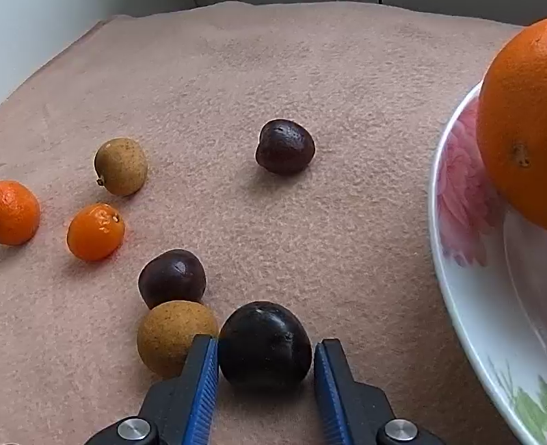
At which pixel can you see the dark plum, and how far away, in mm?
(266,347), 112 mm

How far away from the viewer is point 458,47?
0.204 m

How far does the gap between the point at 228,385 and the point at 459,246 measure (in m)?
0.081

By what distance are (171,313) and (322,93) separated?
136 mm

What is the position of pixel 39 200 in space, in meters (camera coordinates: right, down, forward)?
(-0.140, -0.014, 0.226)

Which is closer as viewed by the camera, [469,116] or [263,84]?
[469,116]

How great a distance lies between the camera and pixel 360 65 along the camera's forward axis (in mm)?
214

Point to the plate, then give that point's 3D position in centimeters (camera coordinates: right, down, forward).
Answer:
[485,304], at (5.3, 2.0, 9.4)

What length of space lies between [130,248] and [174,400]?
10.5 centimetres

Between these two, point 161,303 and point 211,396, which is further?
point 161,303

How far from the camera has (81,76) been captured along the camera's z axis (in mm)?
322

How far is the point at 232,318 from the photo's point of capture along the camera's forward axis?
121mm

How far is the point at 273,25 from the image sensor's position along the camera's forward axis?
26.7cm

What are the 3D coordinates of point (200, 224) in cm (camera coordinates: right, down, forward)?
(-3.0, 0.1, 17.5)

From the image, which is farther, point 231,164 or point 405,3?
point 405,3

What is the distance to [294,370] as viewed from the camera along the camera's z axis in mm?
113

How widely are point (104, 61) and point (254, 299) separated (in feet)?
0.923

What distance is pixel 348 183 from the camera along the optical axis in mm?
167

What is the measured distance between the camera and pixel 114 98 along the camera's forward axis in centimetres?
27.3
